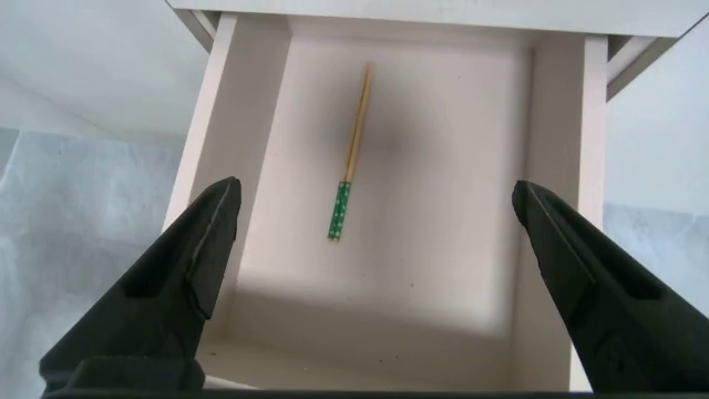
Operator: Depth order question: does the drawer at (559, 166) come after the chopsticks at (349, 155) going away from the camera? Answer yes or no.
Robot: no
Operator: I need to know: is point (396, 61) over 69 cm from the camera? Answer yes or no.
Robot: no
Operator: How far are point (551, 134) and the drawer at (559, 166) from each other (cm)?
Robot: approximately 4.9 cm
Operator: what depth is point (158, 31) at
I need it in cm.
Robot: approximately 34.6 cm
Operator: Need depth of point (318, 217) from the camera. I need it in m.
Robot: approximately 0.431 m
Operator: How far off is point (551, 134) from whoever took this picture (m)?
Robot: approximately 0.356 m
